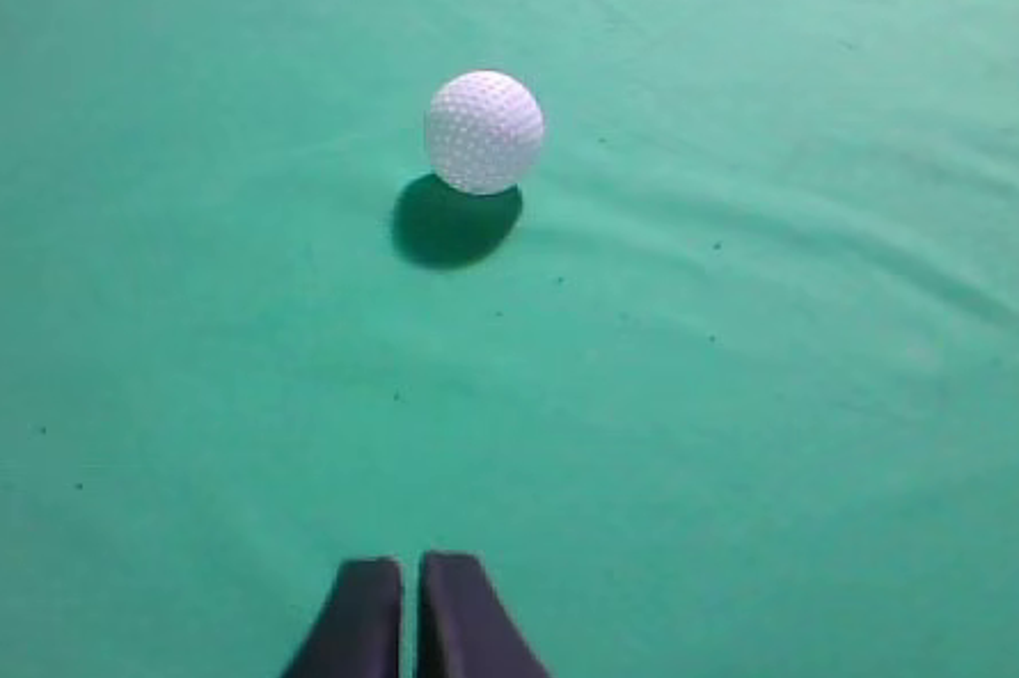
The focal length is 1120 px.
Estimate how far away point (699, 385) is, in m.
0.326
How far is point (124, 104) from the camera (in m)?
0.429
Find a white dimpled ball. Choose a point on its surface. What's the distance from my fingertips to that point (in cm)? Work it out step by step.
Where the fingertips would meet: at (415, 643), depth ≈ 12.0 cm
White dimpled ball: at (482, 122), depth ≈ 35.7 cm
Ahead = object depth − fingertip depth = 35.7 − 12.0 = 23.7 cm
Right of the fingertips ≈ 2.5 cm
Down from the fingertips ≈ -10.3 cm
Straight-line distance = √(ahead² + right² + down²) = √(23.7² + 2.5² + (-10.3)²) = 26.0 cm
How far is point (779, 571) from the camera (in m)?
0.284
